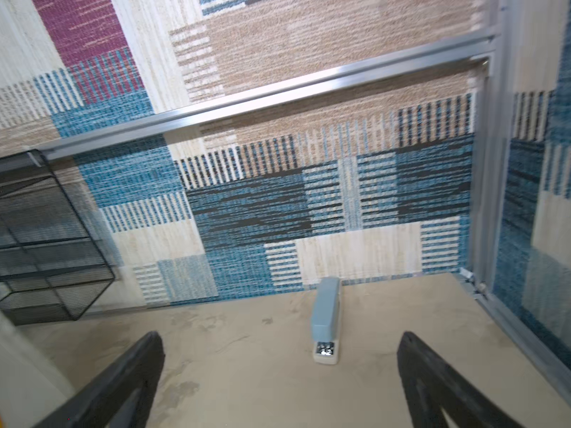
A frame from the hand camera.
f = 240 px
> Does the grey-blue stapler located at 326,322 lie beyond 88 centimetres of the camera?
no
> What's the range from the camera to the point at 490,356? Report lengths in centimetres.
33.9 centimetres
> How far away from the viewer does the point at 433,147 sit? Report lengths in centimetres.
43.1 centimetres
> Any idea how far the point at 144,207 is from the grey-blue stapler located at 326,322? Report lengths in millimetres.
441 millimetres
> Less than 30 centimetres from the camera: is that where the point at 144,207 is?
no
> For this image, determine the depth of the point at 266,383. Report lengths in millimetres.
367 millimetres
